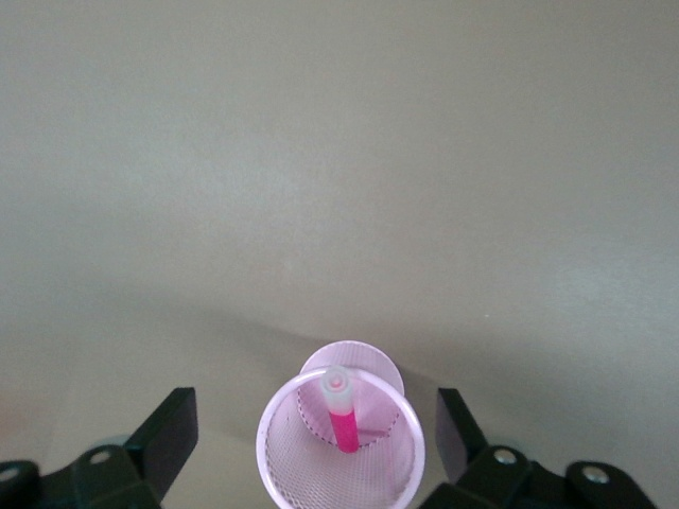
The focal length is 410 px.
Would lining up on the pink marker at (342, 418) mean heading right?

Yes.

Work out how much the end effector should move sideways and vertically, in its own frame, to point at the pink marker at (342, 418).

1.0 centimetres to the right, then 2.8 centimetres down.

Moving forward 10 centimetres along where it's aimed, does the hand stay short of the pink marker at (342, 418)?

No.

